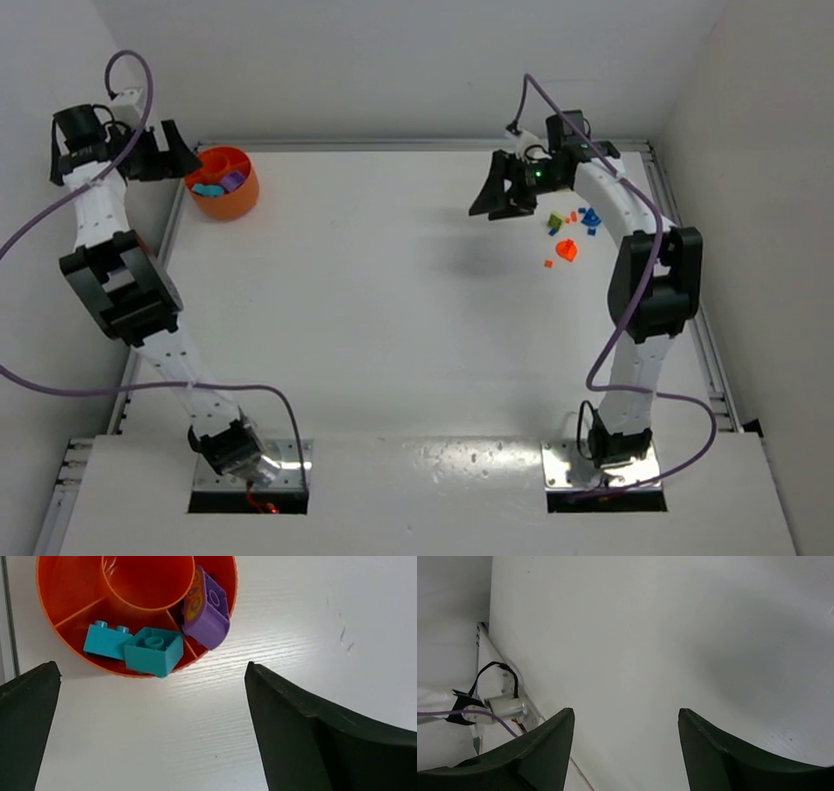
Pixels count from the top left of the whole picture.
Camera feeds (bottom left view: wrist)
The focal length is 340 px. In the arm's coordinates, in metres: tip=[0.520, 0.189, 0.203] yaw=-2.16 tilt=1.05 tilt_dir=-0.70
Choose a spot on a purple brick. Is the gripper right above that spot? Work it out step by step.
Purple brick: at (209, 618)
Going straight down, the gripper lands at: (129, 678)
Gap right in the picture ≈ 0.051 m
Gap up in the picture ≈ 0.039 m
Picture right, in the arm's axes = (cos(yaw), sin(yaw)) = (cos(-2.16), sin(-2.16)) = (-0.556, -0.831)
Picture up, in the arm's axes = (-sin(yaw), cos(yaw)) = (0.831, -0.556)
Move = gap right × picture right + gap up × picture up = 0.051 × (-0.556, -0.831) + 0.039 × (0.831, -0.556) = (0.004, -0.064) m
New position = tip + move = (0.520, 0.189) + (0.004, -0.064) = (0.524, 0.125) m
Length of the move = √(0.004² + (-0.064)²) = 0.064 m
Lined up (within 0.02 m)? 0.064 ≥ 0.02, so no
